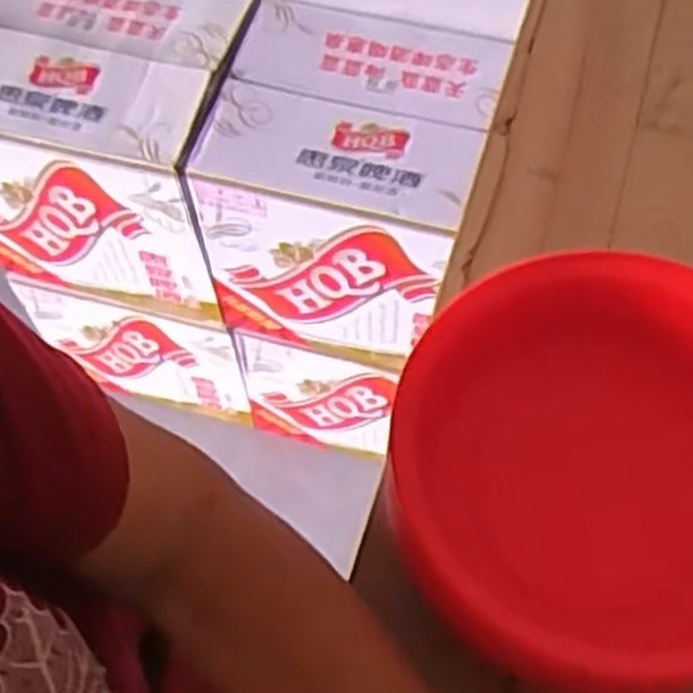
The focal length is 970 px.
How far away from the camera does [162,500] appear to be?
1.184 ft

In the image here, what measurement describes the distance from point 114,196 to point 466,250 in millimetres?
517

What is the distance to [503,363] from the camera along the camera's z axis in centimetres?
41.5

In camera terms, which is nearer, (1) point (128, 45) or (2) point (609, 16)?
(2) point (609, 16)

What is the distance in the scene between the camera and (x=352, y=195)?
34.15 inches

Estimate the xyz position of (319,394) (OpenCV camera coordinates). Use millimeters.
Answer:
(-34, 60, 1217)

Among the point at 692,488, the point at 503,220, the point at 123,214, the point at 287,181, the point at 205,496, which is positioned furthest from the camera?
the point at 123,214

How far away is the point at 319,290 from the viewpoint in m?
1.007

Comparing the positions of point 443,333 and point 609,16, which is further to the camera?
point 609,16

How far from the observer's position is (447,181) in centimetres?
86.6

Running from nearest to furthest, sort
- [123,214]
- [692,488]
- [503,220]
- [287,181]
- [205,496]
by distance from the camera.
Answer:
[205,496]
[692,488]
[503,220]
[287,181]
[123,214]

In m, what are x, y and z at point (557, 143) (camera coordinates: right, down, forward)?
(0.121, -0.117, 0.570)

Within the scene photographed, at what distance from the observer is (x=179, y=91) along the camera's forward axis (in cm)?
92.0

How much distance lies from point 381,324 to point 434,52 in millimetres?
279

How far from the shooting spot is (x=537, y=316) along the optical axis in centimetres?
41.7

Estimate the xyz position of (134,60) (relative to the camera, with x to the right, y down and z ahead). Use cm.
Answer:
(-20.6, -27.8, 94.1)

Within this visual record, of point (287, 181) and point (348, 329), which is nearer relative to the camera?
point (287, 181)

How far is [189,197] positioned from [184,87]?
10.4 centimetres

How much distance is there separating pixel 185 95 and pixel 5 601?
27.74 inches

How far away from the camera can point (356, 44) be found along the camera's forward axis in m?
0.940

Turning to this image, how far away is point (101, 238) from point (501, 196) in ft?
1.951

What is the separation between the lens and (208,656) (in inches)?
14.39

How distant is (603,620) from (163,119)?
66.5 centimetres
